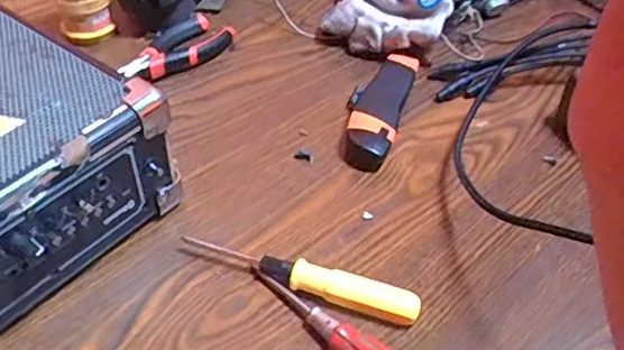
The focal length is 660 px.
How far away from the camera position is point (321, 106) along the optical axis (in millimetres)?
556

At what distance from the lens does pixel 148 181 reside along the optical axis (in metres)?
0.432

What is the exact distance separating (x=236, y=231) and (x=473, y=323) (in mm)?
168

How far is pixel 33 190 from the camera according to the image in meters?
0.360

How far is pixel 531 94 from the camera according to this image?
0.549 meters

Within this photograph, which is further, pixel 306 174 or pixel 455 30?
pixel 455 30

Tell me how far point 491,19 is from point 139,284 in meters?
0.401

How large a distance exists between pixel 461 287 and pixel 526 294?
0.042 meters

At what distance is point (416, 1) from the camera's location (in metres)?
0.557

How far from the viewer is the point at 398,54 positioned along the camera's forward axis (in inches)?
22.64

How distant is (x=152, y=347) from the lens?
394mm

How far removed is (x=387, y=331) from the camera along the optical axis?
1.320ft

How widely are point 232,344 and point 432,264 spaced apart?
0.142m

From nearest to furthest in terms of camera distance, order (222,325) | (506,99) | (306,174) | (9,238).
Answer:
(9,238), (222,325), (306,174), (506,99)

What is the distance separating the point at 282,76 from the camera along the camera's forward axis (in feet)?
1.897

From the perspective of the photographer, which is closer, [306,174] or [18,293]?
[18,293]

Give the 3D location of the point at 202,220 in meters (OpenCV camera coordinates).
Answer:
(-0.077, 0.032, 0.463)

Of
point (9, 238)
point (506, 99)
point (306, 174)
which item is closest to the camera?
point (9, 238)

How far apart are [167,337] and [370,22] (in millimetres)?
324

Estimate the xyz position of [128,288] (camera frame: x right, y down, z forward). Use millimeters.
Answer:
(-119, 74, 425)

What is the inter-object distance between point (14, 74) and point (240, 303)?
0.206m

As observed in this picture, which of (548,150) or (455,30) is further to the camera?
(455,30)

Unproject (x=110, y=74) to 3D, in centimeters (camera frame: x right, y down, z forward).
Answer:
(-13.0, -6.5, 42.4)
